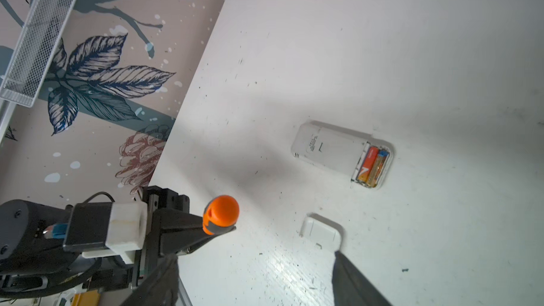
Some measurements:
Prompt: Which way does the orange battery seen at (371,155) travel if it's shoved outward, away from the photo's middle, left or right?
(A) left
(B) right
Response: (B)

Prompt: If a marble started at the orange battery seen at (371,155) and rolled straight toward the right edge of the photo, would it cross the photo's centre line?
(A) yes
(B) no
Response: (B)

